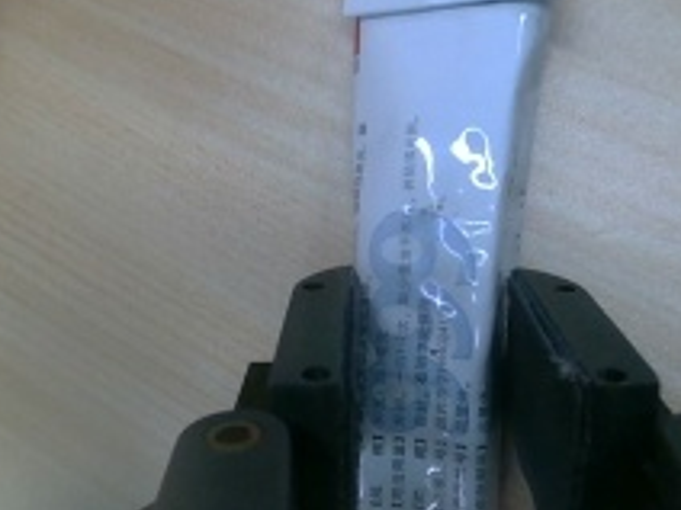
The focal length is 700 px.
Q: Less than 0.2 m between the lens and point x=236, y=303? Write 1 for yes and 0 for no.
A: 1
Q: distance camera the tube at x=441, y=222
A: 0.090 m.
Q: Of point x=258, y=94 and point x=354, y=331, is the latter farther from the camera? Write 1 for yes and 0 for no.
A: 0
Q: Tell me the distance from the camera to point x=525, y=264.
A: 0.099 m.
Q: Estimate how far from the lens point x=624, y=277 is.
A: 0.107 m.
